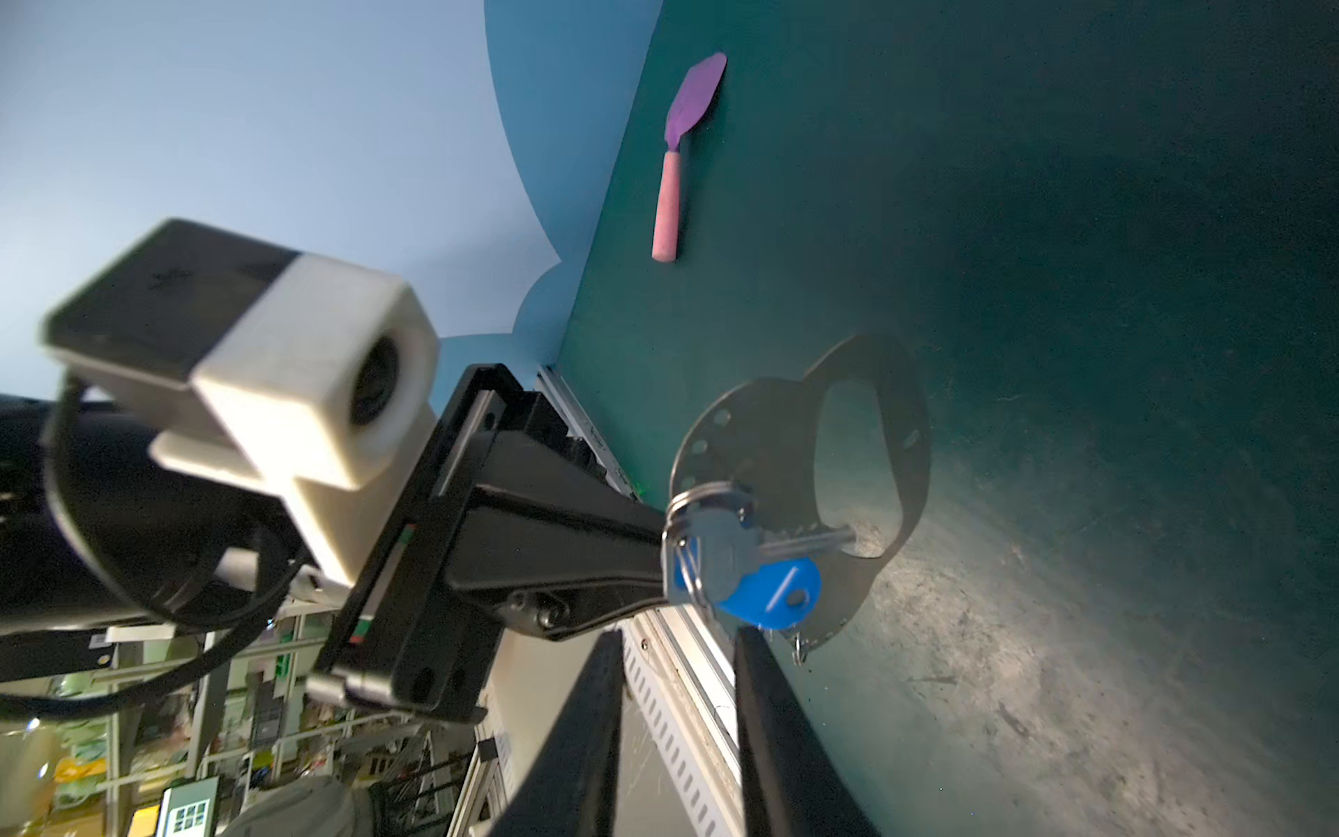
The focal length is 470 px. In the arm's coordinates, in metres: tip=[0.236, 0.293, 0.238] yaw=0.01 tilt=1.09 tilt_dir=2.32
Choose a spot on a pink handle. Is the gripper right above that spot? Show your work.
Pink handle: at (667, 210)
Going straight down, the gripper lands at: (801, 618)
Offset right in the image ≈ -0.260 m
Offset up in the image ≈ 0.305 m
Image right, in the arm's axes = (cos(yaw), sin(yaw)) = (cos(0.01), sin(0.01)) = (1.000, 0.010)
Image up, in the arm's axes = (-sin(yaw), cos(yaw)) = (-0.010, 1.000)
Move = offset right × image right + offset up × image up = -0.260 × (1.000, 0.010) + 0.305 × (-0.010, 1.000) = (-0.263, 0.302) m
Target = tip + move = (0.236, 0.293) + (-0.263, 0.302) = (-0.027, 0.595) m
Length of the move = √((-0.263)² + 0.302²) = 0.400 m
Lined up (within 0.02 m)? 0.400 ≥ 0.02, so no
